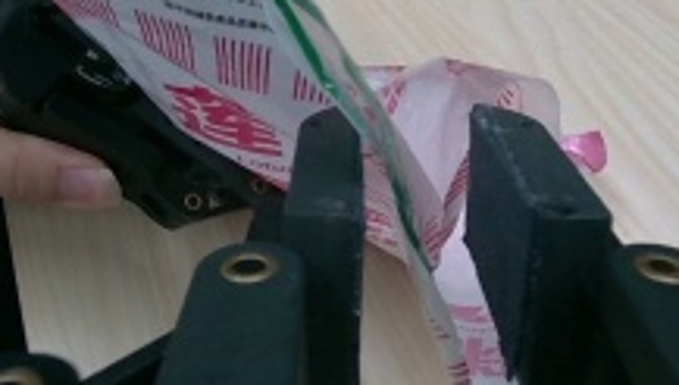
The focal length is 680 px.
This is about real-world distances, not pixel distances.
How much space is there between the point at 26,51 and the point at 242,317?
5.60 inches

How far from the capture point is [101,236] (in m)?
0.28

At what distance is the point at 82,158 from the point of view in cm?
19.7

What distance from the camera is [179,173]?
204mm

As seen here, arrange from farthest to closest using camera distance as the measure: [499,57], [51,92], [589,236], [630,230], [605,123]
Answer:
[499,57]
[605,123]
[630,230]
[51,92]
[589,236]

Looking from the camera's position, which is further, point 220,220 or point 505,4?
point 505,4

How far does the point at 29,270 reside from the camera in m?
0.27

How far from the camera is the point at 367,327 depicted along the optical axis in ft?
0.83

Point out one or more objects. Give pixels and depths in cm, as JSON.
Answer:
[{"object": "bag", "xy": [211, 39], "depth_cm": 12.1}]

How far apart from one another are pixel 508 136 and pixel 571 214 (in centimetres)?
2.0

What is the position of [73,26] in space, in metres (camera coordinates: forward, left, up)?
(0.177, 0.070, 0.044)

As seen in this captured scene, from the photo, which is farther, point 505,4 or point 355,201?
point 505,4

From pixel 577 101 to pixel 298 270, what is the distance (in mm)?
260

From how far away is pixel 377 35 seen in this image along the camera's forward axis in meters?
0.33

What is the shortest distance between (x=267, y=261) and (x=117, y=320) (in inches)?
8.10

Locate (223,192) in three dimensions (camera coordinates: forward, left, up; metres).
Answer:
(0.212, 0.036, 0.000)

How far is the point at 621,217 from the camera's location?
268mm

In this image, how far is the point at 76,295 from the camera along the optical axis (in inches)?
10.49
